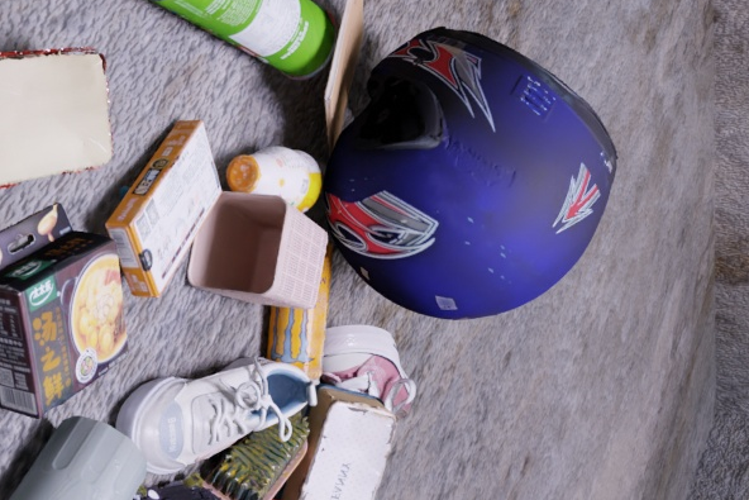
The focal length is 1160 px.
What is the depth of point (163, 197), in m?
0.95
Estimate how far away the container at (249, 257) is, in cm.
107.3
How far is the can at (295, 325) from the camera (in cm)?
117.3
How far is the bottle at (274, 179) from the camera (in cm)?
108.6
